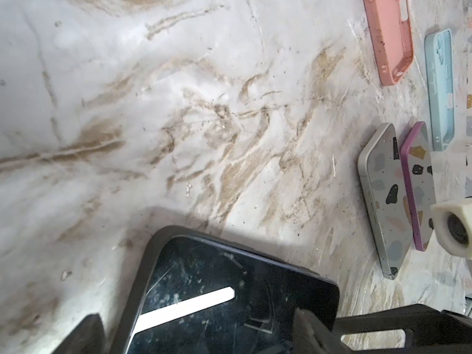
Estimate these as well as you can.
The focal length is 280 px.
Reading the photo right to left like a line of Arabic text, do you come to the pink case seen at (392, 44) after or before the photo's centre?
A. after
B. before
=> B. before
If you cut the photo in half but wanted to keep the purple case seen at (414, 153), which half would you keep, right or left?
A. left
B. right
=> B. right
Would nudging the camera rightward bring the phone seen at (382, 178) closer to the middle of the view?
A. yes
B. no
=> A. yes
Viewing the camera frame correctly, on which side of the gripper is the phone, right or left?
A. left
B. right
=> B. right
